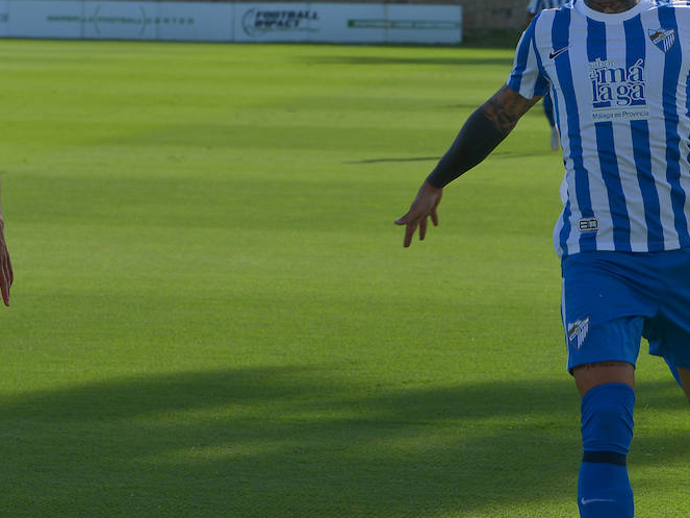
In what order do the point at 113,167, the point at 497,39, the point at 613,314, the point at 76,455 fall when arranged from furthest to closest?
the point at 497,39 → the point at 113,167 → the point at 76,455 → the point at 613,314

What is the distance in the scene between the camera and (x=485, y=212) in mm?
14699

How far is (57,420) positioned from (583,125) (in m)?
3.20

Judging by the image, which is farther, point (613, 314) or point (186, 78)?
point (186, 78)

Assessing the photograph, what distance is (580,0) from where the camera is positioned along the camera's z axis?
5.06 m

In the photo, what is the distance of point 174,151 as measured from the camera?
18935 millimetres

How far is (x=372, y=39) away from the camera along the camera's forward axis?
56.1 m

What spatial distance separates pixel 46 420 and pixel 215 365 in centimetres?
134

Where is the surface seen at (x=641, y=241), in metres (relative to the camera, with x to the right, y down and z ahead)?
(0.84, -0.05, 4.85)

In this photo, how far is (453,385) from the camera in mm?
8078

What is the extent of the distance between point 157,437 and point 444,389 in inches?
62.1

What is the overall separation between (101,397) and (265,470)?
149cm

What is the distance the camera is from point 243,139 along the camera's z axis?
20.4m

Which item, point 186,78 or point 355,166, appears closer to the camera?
point 355,166

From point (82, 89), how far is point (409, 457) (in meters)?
22.9

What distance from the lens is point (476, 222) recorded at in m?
14.0

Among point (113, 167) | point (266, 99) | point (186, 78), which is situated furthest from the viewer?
point (186, 78)

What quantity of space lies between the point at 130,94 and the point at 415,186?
12.2 m

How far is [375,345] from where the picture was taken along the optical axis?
898cm

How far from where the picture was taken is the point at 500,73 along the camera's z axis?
36.8 metres

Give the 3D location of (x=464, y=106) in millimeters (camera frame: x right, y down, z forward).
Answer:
(1831, -2324, 26316)

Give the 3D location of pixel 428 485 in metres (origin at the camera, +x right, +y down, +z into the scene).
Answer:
(0.30, 0.82, 6.28)

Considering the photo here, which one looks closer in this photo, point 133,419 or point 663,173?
point 663,173
